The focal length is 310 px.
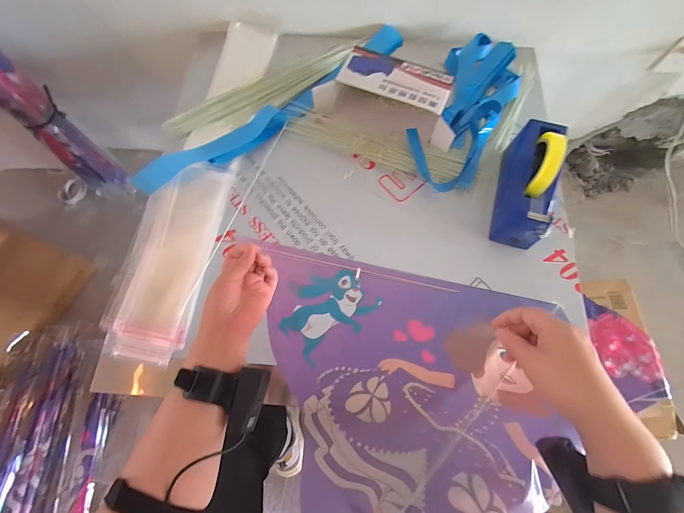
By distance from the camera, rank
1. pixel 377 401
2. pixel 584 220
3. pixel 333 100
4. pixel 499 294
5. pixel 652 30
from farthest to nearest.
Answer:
1. pixel 584 220
2. pixel 652 30
3. pixel 333 100
4. pixel 499 294
5. pixel 377 401

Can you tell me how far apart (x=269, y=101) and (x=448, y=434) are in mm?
681

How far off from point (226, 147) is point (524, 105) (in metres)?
0.626

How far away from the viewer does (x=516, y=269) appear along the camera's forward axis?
0.556 m

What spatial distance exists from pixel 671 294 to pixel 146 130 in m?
1.851

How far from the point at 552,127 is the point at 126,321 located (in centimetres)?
77.1

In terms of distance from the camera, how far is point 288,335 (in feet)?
1.639

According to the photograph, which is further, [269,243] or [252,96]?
[252,96]

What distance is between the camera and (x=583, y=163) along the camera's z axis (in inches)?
42.77

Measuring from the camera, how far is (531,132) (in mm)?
529

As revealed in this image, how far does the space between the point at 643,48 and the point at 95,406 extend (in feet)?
5.436

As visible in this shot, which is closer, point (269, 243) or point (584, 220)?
point (269, 243)

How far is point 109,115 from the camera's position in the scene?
39.26 inches

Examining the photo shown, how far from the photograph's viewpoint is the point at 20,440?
79.7cm

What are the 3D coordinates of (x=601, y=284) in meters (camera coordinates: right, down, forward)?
(0.728, 0.077, 0.868)

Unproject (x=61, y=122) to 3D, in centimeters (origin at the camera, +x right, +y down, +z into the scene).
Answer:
(-80.2, -38.3, 88.1)

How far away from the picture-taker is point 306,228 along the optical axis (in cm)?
57.1

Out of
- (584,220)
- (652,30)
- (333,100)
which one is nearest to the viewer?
(333,100)

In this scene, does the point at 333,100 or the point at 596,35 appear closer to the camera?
the point at 333,100

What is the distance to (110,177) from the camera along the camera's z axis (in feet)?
3.354

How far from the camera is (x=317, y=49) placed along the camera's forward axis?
74.3 centimetres

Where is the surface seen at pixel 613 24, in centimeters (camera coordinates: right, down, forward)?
(62.3, -53.2, 70.9)

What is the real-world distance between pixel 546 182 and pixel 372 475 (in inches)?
19.98
